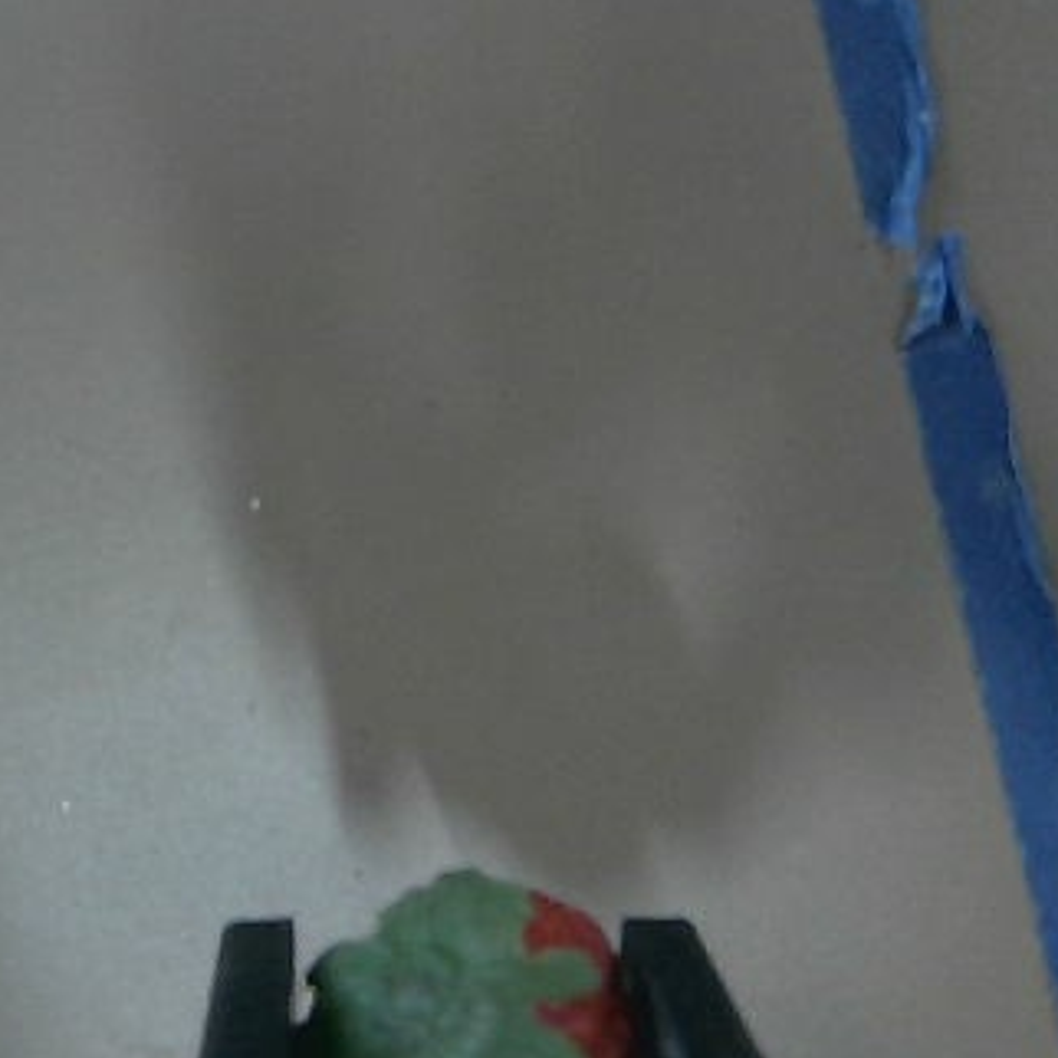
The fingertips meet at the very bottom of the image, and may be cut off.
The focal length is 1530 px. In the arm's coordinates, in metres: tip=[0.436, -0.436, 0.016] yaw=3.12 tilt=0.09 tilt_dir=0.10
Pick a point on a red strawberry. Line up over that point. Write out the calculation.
Red strawberry: at (464, 1036)
Going straight down, the gripper lands at: (458, 1014)
Error right in the image ≈ 0.002 m
Error up in the image ≈ 0.010 m
Image right, in the arm's axes = (cos(yaw), sin(yaw)) = (cos(3.12), sin(3.12)) = (-1.000, 0.022)
Image up, in the arm's axes = (-sin(yaw), cos(yaw)) = (-0.022, -1.000)
Move = error right × image right + error up × image up = 0.002 × (-1.000, 0.022) + 0.010 × (-0.022, -1.000) = (-0.002, -0.010) m
Target = tip + move = (0.436, -0.436) + (-0.002, -0.010) = (0.434, -0.446) m
Length of the move = √((-0.002)² + (-0.010)²) = 0.010 m
Lined up to begin with (within 0.02 m)? 0.010 < 0.02, so yes
